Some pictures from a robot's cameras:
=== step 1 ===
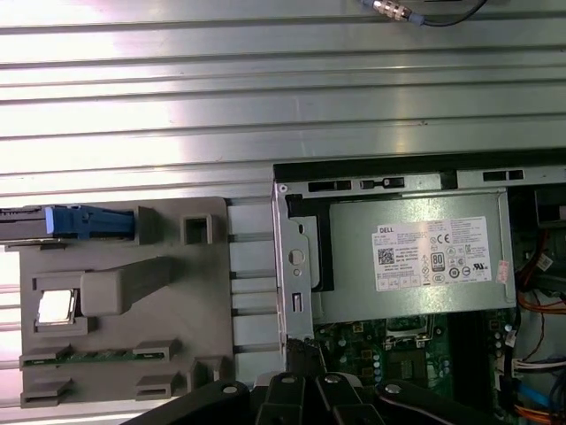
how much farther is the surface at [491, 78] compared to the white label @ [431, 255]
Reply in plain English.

0.169 metres, approximately.

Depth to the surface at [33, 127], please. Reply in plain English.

The depth is 0.371 metres.

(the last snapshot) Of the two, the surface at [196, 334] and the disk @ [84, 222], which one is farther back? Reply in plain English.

The surface at [196, 334] lies farther out.

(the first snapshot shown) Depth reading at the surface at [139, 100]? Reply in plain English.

Around 0.376 metres.

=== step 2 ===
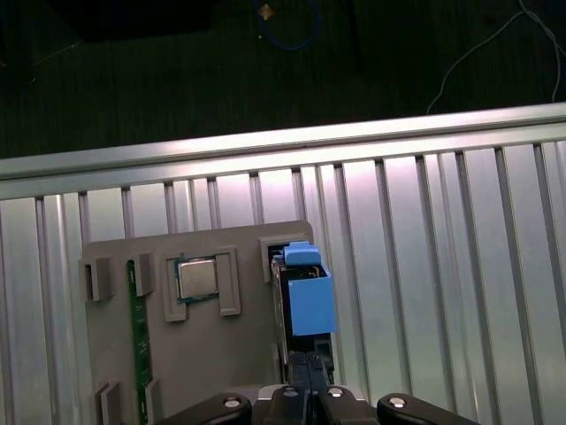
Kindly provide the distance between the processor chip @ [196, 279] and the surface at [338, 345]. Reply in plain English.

I get 0.141 metres.

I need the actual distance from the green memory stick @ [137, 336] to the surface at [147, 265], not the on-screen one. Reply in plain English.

0.059 metres or so.

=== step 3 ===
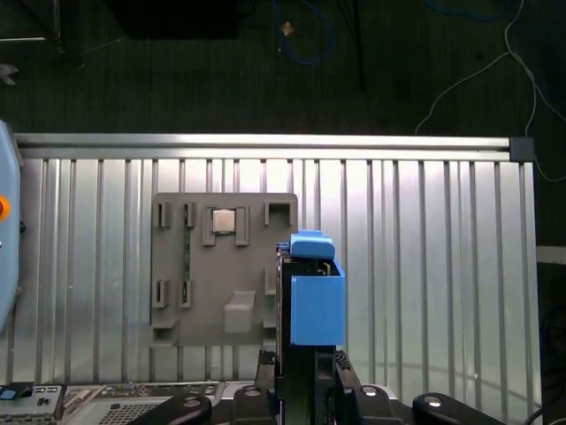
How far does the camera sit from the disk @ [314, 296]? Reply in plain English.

Its depth is about 0.122 metres.

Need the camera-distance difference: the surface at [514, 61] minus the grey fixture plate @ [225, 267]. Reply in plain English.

Just about 0.890 metres.

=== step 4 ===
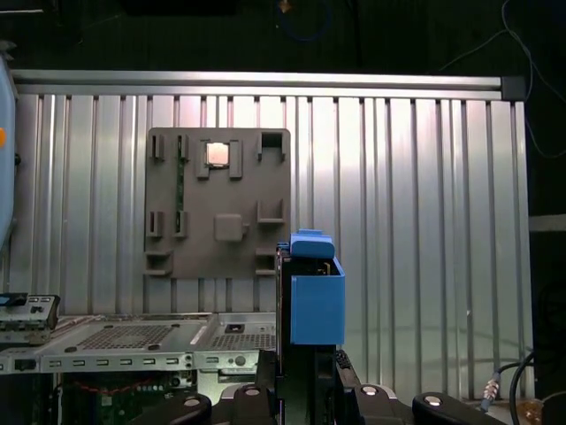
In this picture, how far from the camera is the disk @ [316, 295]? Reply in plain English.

The disk @ [316, 295] sits about 0.124 metres away.

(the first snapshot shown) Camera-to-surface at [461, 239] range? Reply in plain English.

Roughly 0.226 metres from the viewpoint.

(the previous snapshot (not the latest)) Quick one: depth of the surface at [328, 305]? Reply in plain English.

The depth is 0.123 metres.

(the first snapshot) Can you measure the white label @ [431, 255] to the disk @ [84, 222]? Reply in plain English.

Close to 0.237 metres.

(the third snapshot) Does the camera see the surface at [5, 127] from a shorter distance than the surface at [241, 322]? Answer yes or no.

no

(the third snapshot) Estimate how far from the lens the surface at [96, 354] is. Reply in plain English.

It's roughly 0.493 metres from the lens.

